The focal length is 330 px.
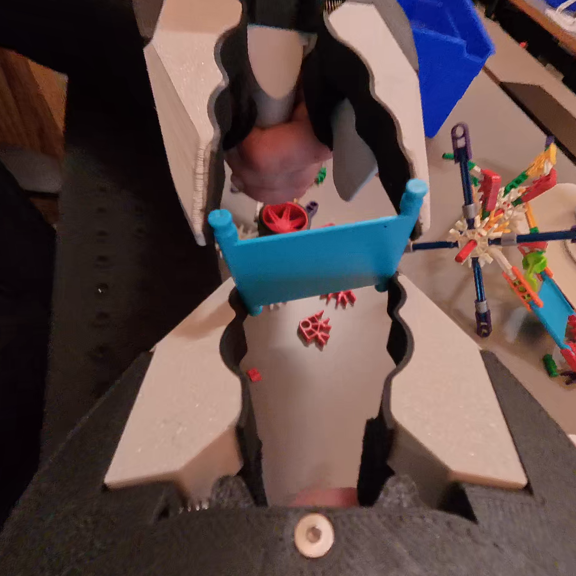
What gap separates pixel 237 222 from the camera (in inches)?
11.36

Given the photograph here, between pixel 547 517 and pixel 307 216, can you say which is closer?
pixel 547 517

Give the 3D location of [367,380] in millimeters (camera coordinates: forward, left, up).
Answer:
(223, -57, -65)

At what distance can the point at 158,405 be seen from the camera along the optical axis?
7.6 cm

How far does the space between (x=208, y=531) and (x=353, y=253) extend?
0.274 ft

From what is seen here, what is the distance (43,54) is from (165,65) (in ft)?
0.900

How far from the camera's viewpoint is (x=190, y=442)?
6.7cm

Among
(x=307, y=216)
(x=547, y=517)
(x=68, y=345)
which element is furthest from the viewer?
(x=307, y=216)

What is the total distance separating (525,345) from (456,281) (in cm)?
7.7

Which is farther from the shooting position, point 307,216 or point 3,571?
point 307,216

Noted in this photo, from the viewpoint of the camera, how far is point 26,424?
0.227 m

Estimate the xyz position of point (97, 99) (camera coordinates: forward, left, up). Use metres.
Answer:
(0.322, 0.166, 0.165)

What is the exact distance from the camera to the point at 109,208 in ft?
0.825

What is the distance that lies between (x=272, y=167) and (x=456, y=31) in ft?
1.358

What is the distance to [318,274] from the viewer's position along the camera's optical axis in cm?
11.5

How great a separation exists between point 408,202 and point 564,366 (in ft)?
0.865

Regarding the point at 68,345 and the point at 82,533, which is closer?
the point at 82,533

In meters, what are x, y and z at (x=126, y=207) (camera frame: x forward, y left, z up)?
(0.254, 0.113, 0.056)

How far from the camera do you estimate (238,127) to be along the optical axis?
0.519ft

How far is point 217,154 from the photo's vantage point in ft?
0.315

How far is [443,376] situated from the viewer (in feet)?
0.256

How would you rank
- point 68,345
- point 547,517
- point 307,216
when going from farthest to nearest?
point 307,216 > point 68,345 > point 547,517

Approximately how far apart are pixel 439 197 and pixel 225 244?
0.324 meters
